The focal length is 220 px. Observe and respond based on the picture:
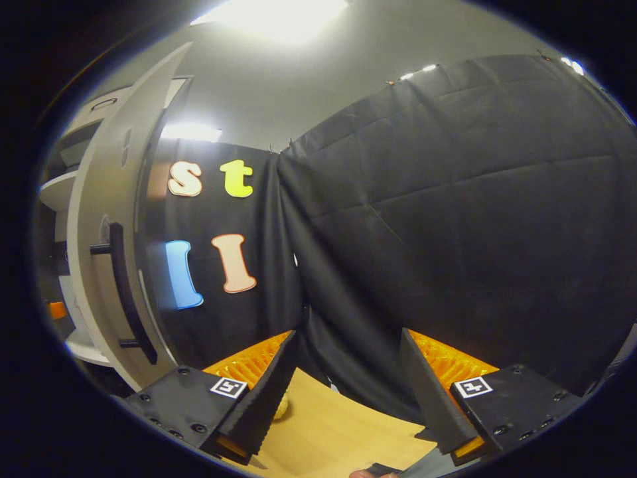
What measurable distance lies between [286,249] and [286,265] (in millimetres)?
98

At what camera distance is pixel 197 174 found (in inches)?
36.26

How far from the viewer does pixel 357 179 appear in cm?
77.5

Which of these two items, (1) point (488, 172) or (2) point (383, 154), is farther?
(2) point (383, 154)

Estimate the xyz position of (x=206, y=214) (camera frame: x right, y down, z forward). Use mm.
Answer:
(-553, -137, 923)

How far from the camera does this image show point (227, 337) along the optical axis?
0.799m

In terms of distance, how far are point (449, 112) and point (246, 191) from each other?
1.071 m

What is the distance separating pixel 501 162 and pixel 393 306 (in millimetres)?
639

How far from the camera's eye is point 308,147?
1.044 m

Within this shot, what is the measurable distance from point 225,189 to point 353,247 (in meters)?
0.764

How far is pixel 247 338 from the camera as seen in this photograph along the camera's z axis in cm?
86.1

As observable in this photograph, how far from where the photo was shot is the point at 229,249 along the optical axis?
0.969 metres

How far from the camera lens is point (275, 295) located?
1.036 meters

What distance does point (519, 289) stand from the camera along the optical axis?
0.343m

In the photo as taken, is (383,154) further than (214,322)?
No

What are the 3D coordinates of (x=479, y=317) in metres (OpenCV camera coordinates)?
(0.452, 0.259, 0.436)

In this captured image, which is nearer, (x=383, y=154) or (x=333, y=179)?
(x=383, y=154)
